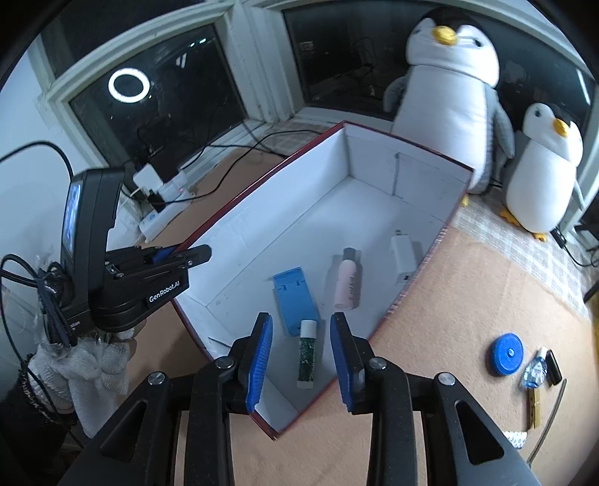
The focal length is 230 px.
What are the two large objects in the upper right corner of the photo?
They are two plush penguins.
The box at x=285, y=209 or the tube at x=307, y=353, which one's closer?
The tube.
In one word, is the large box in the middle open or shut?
Open
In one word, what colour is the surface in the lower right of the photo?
Brown
